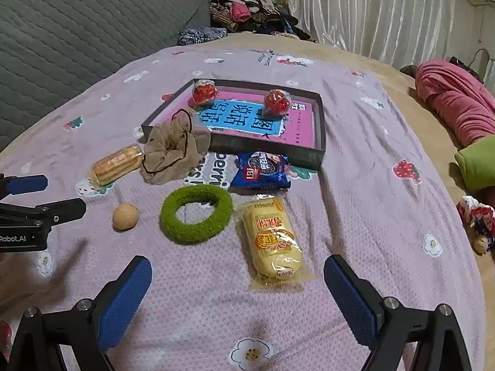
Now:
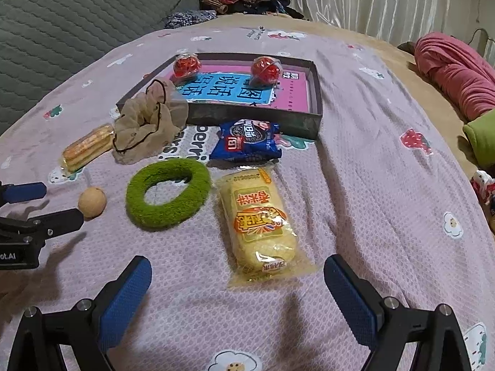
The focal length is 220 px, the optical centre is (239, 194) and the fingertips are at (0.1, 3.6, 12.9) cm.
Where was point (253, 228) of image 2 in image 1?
[269, 245]
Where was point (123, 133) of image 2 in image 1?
[151, 155]
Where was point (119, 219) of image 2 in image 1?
[152, 233]
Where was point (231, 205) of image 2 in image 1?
[253, 227]
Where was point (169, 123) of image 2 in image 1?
[194, 150]
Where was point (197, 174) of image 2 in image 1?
[222, 199]
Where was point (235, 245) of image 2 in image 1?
[255, 258]
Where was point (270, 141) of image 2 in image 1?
[282, 174]
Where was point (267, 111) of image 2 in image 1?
[278, 144]
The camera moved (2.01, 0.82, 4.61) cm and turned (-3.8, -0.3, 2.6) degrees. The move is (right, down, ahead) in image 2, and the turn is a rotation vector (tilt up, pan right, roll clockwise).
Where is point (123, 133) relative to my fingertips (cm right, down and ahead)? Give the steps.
Same point in image 1: (151, 155)
Lens distortion: too large to triangulate
Depth by eye ≈ 23.6 cm
Right of the camera ≈ -14.2 cm
Down from the camera ≈ -7.6 cm
Offset = (right, down, depth) - fingertips = (-14.2, -7.6, 23.6) - (0.1, 3.6, 12.9) = (-14.3, -11.2, 10.7) cm
Would closing now pinch that exact spot? no
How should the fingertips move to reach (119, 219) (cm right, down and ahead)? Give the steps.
Same point in image 1: (152, 233)
Lens distortion: too large to triangulate
Depth by eye ≈ 17.9 cm
Right of the camera ≈ -11.0 cm
Down from the camera ≈ 2.2 cm
Offset = (right, down, depth) - fingertips = (-11.0, 2.2, 17.9) - (0.1, 3.6, 12.9) = (-11.1, -1.4, 5.0) cm
Would closing now pinch that exact spot? no
